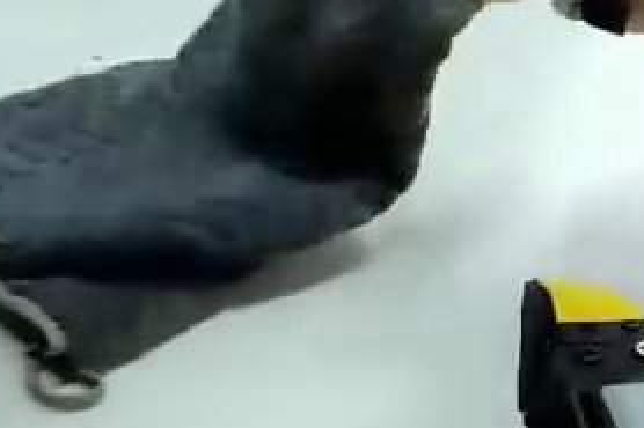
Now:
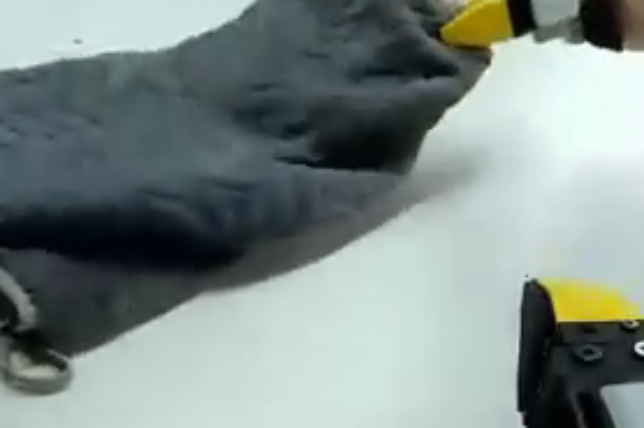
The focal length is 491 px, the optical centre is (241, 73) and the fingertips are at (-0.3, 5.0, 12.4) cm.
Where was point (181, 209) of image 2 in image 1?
[193, 226]
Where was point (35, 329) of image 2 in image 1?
[65, 354]
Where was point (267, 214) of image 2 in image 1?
[280, 223]
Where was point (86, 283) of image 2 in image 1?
[109, 306]
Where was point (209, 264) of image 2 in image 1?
[225, 279]
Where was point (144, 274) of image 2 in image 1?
[163, 293]
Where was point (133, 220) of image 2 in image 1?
[148, 241]
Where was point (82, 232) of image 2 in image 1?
[100, 256]
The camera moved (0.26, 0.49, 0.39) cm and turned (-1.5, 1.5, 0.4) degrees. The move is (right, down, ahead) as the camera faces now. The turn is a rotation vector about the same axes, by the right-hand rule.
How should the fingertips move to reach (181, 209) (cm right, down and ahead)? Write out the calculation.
In image 1: (193, 226)
Lens distortion: small
Without the rotation = (193, 226) rotated by (1.5, -1.5, -0.4) degrees = (181, 213)
Shift in y = 213 − 209 = 4 px, too small to triangulate
Depth ≈ 20.3 cm
Right of the camera ≈ -2.5 cm
Down from the camera ≈ 5.8 cm
Offset = (right, down, depth) − fingertips = (-2.5, 5.8, 20.3) − (-0.3, 5.0, 12.4) = (-2.2, 0.8, 7.9) cm
Between the fingers? no
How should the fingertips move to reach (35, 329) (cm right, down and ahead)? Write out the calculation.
In image 1: (65, 354)
Lens distortion: too large to triangulate
Depth ≈ 15.1 cm
Right of the camera ≈ -7.5 cm
Down from the camera ≈ 9.4 cm
Offset = (right, down, depth) − fingertips = (-7.5, 9.4, 15.1) − (-0.3, 5.0, 12.4) = (-7.2, 4.4, 2.7) cm
Between the fingers? no
